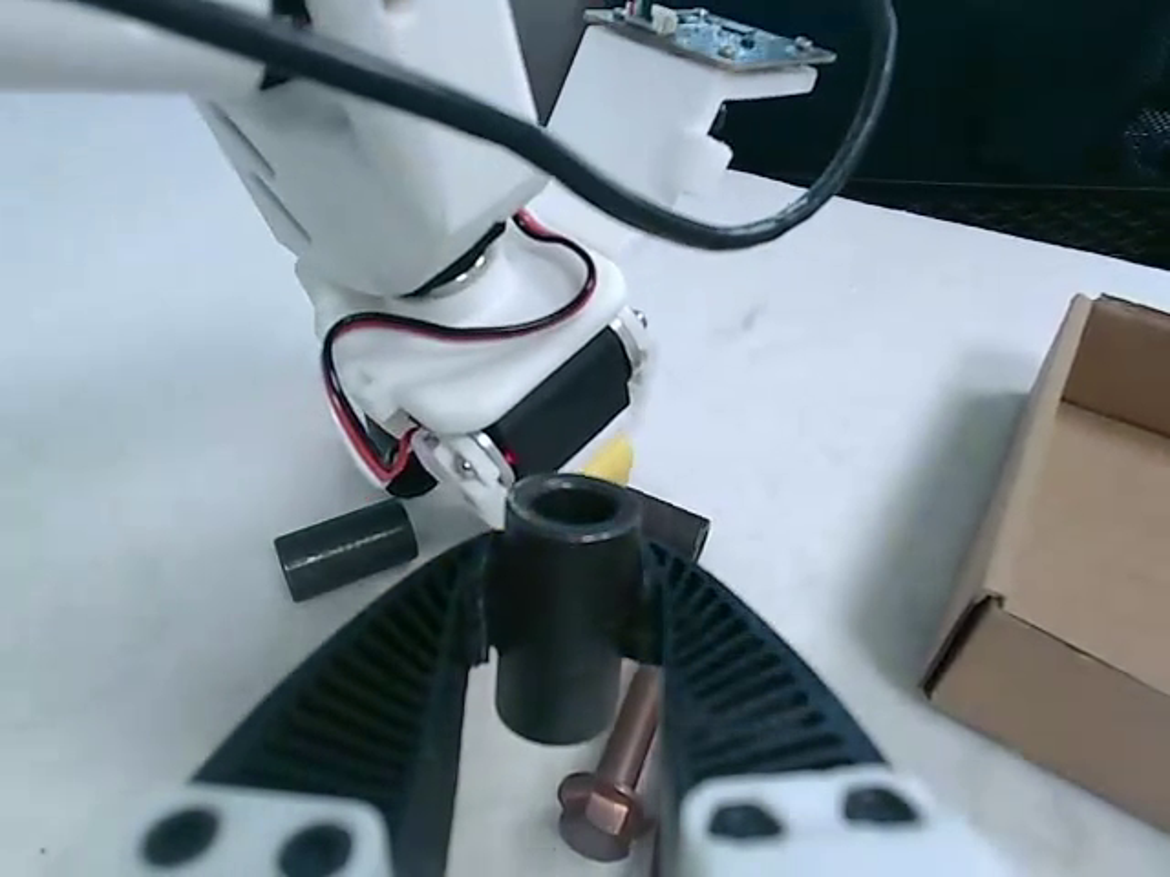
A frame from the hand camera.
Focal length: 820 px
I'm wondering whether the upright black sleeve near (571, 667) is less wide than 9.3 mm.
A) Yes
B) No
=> B
